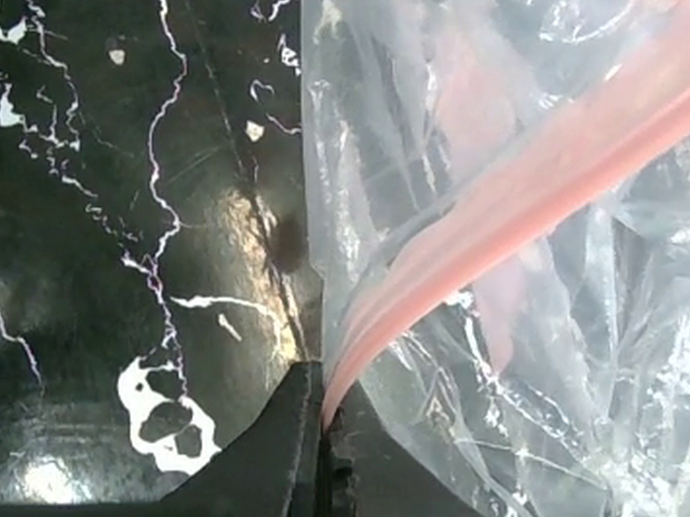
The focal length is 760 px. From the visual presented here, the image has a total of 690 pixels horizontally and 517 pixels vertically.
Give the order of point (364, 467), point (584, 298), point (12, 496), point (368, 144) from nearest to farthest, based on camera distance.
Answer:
point (364, 467) < point (12, 496) < point (368, 144) < point (584, 298)

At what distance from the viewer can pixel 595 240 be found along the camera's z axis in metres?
0.363

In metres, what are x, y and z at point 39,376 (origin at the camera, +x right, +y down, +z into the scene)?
(-0.085, 0.033, 0.209)

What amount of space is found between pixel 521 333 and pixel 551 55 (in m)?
0.124

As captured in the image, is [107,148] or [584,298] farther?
[584,298]

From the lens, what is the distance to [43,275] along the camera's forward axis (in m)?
0.211

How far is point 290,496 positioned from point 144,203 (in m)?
0.162

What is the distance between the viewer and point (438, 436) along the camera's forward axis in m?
0.294

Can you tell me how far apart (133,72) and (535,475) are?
9.10 inches

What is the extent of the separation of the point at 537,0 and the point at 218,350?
0.212 metres

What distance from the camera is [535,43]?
13.21 inches

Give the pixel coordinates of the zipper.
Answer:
[587, 138]

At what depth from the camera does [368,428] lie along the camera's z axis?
10.7cm

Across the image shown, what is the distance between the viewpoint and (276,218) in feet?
0.837

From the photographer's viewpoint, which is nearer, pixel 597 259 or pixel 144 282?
pixel 144 282

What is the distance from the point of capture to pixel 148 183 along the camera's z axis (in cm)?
23.0

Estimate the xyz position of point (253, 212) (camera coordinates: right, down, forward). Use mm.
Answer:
(-30, -15, 250)

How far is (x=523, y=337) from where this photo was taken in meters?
0.329
